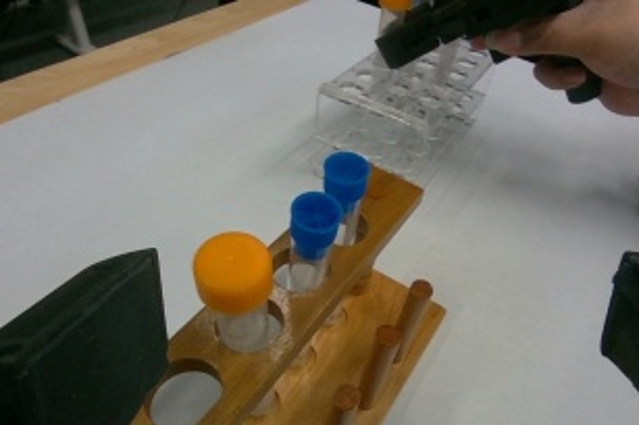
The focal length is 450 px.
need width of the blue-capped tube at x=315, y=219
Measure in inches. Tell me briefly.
The blue-capped tube at x=315, y=219: about 0.5 inches.
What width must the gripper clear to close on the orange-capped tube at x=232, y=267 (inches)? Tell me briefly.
It measures about 0.7 inches.
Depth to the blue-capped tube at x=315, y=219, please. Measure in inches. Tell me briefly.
Somewhere near 5.6 inches.
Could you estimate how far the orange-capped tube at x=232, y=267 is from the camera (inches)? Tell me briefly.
4.6 inches.
